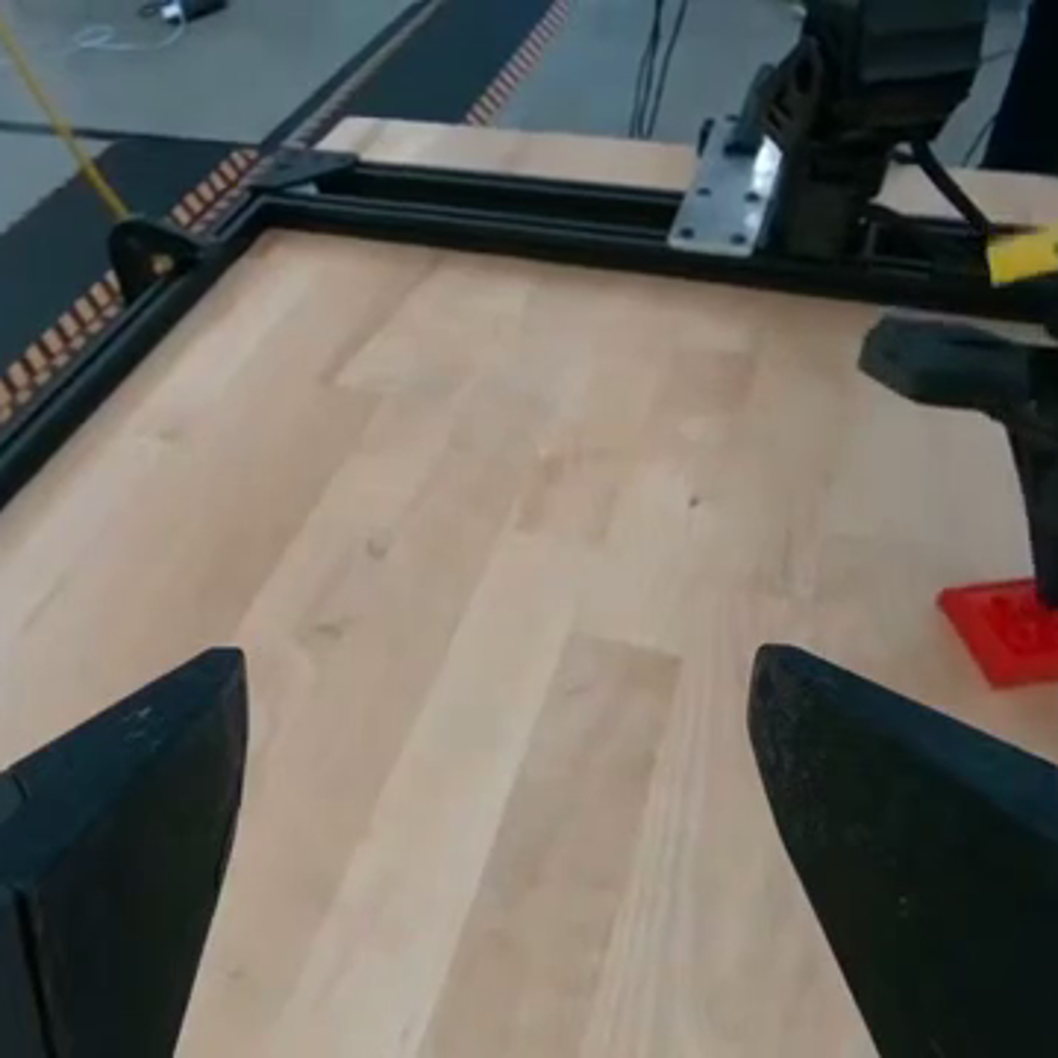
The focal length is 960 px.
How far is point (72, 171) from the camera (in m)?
2.748
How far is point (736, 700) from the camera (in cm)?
37.9
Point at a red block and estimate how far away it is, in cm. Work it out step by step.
Pixel: (1027, 645)
Edge pixels: (989, 586), (1049, 680)
Span in pixels = √((1049 - 989)² + (680 - 586)²) = 112 px
Real span ≈ 4.2 cm
Depth = focal length · real span / span in pixels = 960 · 4.2 / 112 = 36.0 cm
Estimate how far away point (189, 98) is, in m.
3.056
